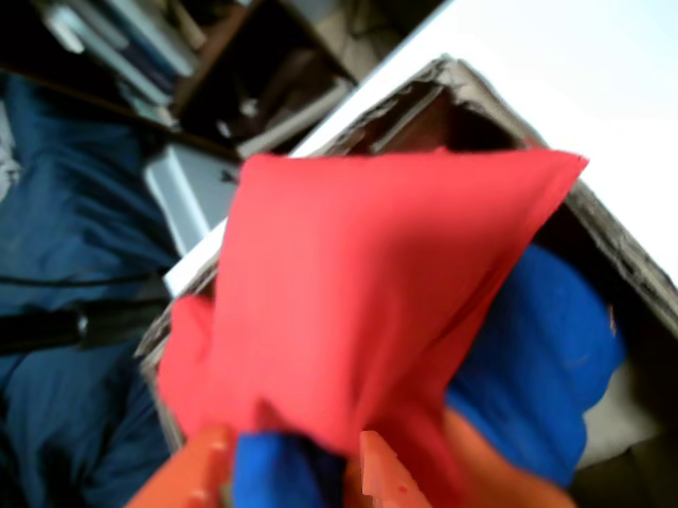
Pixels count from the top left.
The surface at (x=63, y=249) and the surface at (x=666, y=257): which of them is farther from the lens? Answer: the surface at (x=63, y=249)
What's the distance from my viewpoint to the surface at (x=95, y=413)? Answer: around 34.8 cm
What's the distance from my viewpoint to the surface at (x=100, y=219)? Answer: around 48.9 cm
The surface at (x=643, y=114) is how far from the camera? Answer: around 15.4 cm
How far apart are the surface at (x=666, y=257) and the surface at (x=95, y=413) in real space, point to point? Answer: around 44.1 cm
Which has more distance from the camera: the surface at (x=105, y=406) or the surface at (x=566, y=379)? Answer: the surface at (x=105, y=406)
